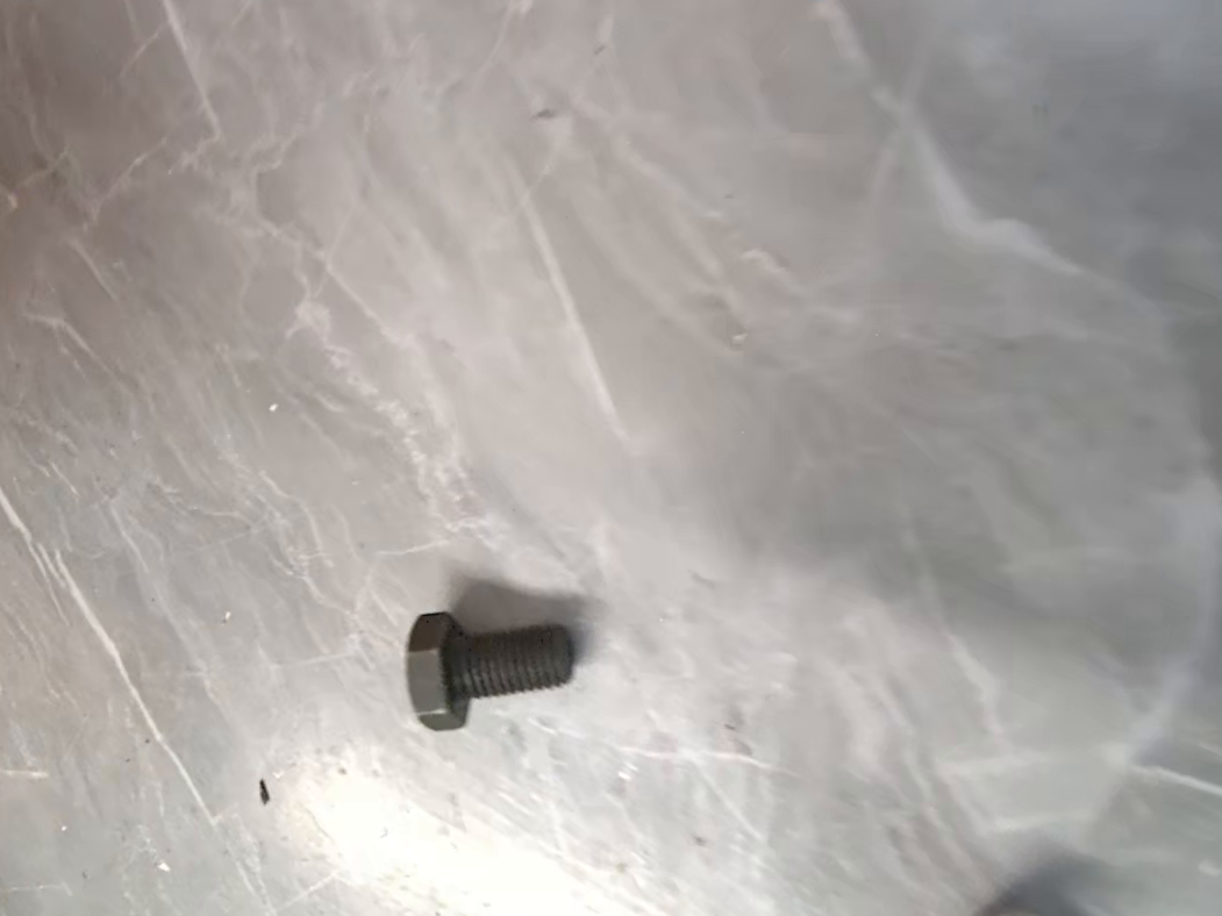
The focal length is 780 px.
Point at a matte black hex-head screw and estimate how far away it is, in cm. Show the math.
Location: (459, 664)
Endpoints: (407, 671), (572, 671)
Apparent size = 572 - 407 = 165 px
Real size ≈ 3.5 cm
Depth = focal length * real size / apparent size = 780 * 3.5 / 165 = 16.5 cm
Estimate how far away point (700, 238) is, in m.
0.163
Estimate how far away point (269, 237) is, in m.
0.193
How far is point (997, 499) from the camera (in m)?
0.150
